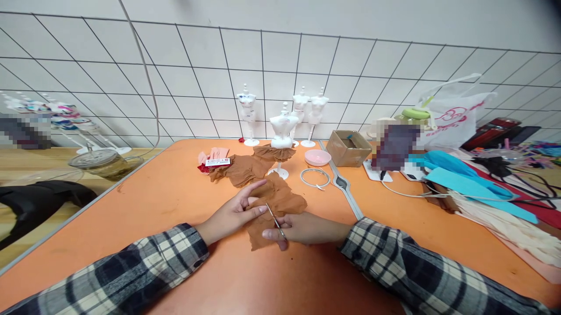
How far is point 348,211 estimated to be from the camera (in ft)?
1.066

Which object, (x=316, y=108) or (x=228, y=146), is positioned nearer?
(x=316, y=108)

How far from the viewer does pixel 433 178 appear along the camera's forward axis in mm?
394

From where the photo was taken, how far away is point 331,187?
38.5 cm

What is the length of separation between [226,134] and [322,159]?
0.417 m

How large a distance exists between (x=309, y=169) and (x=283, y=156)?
0.553 feet

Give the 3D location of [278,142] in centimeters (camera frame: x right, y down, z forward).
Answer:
(-1.5, -4.9, 29.4)

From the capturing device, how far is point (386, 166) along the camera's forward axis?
391mm

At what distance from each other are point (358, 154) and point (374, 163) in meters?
0.051

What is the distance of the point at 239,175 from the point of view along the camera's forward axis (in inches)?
15.43

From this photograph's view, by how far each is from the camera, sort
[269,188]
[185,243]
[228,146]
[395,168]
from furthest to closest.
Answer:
1. [228,146]
2. [395,168]
3. [269,188]
4. [185,243]

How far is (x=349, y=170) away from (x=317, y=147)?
18.2 cm

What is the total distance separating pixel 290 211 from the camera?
0.238 m

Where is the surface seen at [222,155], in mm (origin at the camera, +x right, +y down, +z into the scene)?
(-222, -20, 479)

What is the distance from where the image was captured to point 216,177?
1.234 ft

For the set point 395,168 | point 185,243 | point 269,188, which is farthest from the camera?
point 395,168

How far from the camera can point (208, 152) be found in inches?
19.37

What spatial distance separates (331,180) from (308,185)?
7.6 centimetres

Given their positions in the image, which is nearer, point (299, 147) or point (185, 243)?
point (185, 243)

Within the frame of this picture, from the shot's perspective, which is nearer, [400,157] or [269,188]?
[269,188]

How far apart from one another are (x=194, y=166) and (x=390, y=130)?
0.603m

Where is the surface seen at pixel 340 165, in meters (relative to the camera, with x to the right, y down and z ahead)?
(0.184, 0.027, 0.458)

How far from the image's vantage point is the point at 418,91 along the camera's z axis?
18.15 inches
